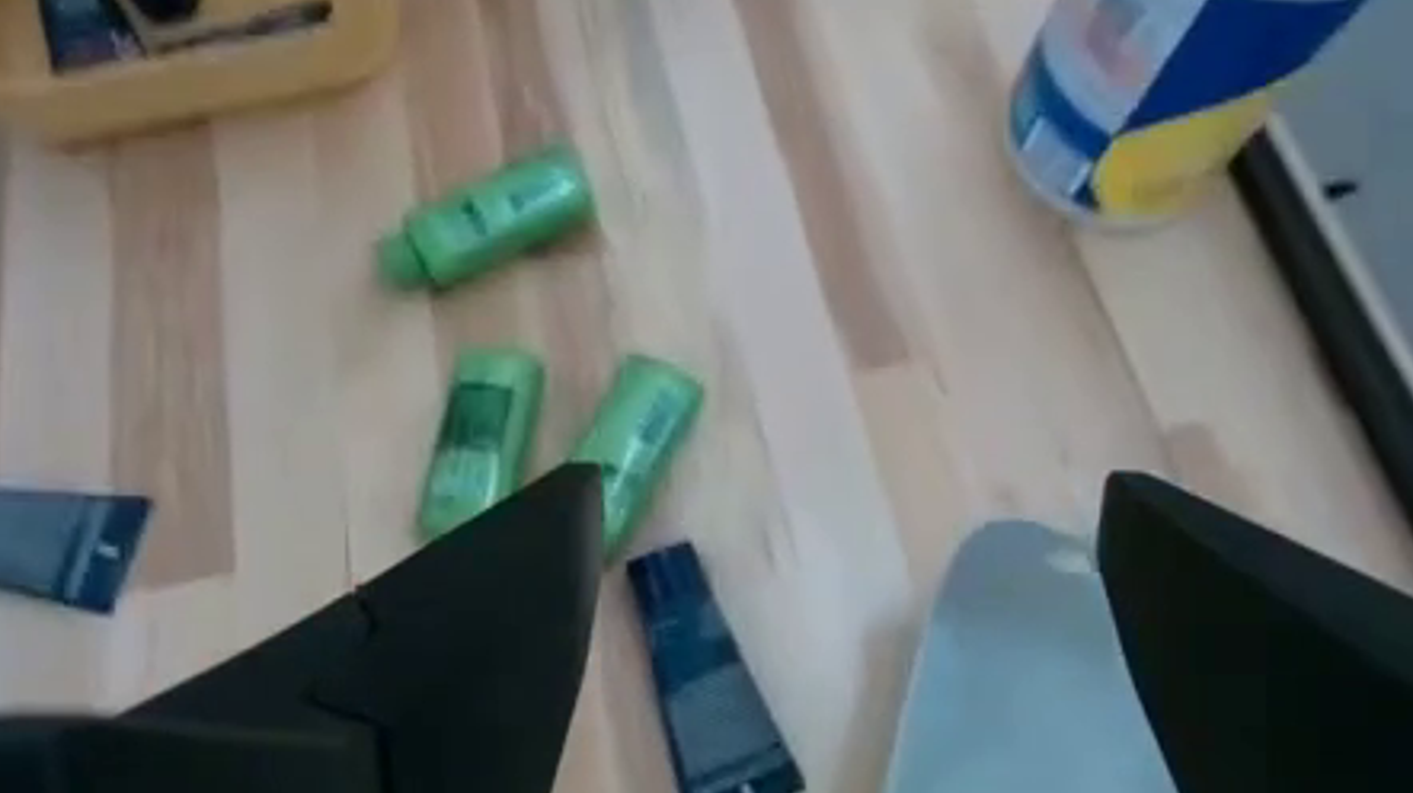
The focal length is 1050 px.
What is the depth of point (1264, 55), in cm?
39.9
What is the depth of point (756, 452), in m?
0.452
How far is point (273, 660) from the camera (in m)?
0.066
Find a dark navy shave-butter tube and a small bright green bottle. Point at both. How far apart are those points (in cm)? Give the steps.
Dark navy shave-butter tube: at (39, 541), depth ≈ 39.5 cm
Small bright green bottle: at (650, 404), depth ≈ 42.8 cm
Gap in the image plane ≈ 23.5 cm
Depth gap = 42.8 - 39.5 = 3.3 cm
Straight-line distance = sqrt(gap in the image plane^2 + depth gap^2) = sqrt(23.5^2 + 3.3^2) = 23.7 cm
